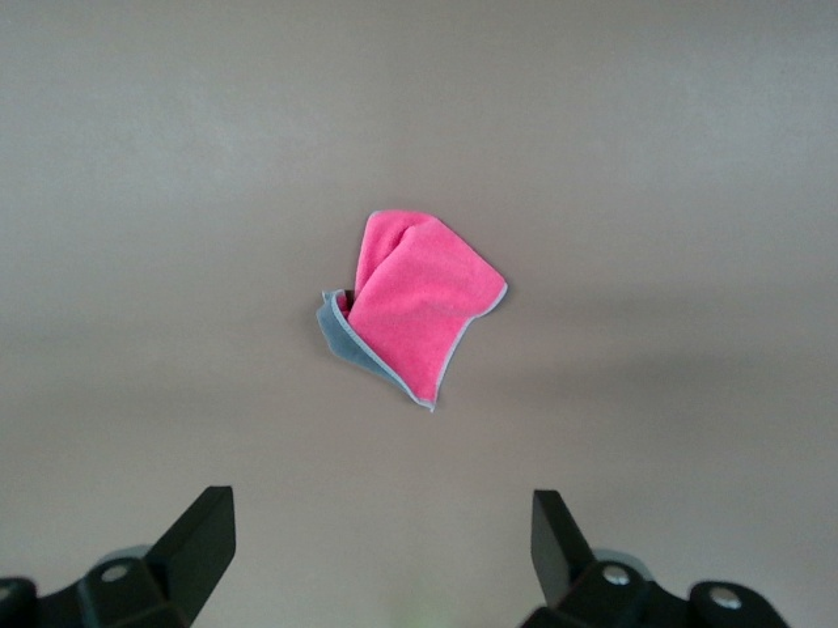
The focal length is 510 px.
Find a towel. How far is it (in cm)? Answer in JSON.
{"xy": [423, 284], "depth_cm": 52.0}
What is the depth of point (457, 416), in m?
0.577
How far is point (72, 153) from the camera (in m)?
0.514
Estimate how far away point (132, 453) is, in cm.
59.0
